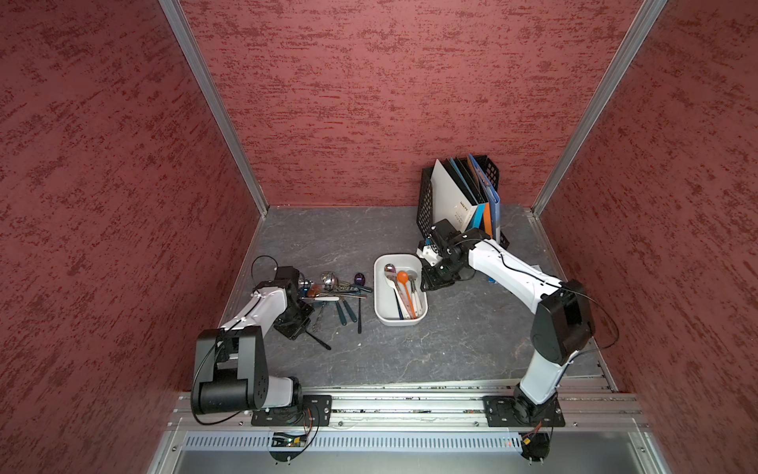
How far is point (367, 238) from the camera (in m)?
1.127
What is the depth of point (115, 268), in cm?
58.7
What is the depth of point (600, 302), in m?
0.904
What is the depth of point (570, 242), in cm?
104.9
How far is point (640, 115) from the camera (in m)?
0.767
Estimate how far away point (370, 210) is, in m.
1.228
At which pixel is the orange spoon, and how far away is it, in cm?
(402, 277), 99.6 cm
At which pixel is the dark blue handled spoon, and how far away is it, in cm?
(389, 269), 101.4 cm
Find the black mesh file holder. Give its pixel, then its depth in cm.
(491, 165), 101.7 cm
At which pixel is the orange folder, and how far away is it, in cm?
(487, 213), 87.4 cm
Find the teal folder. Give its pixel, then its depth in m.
(477, 209), 0.827 m
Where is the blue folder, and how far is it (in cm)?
(495, 200), 84.5 cm
